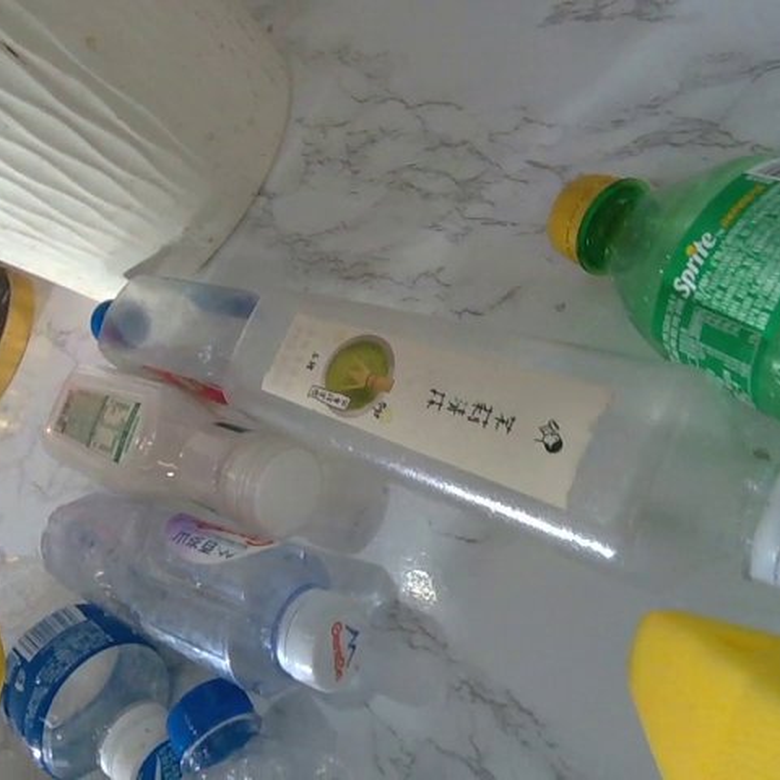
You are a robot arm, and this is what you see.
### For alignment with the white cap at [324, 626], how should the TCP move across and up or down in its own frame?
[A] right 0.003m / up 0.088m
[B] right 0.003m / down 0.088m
B

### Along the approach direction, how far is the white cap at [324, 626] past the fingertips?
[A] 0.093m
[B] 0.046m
A

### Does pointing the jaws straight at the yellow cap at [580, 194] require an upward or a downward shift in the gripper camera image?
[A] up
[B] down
A

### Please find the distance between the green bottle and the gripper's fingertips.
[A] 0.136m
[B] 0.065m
A

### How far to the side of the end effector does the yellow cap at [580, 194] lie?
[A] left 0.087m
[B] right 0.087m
B

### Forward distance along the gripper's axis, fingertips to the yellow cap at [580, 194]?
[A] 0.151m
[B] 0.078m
A

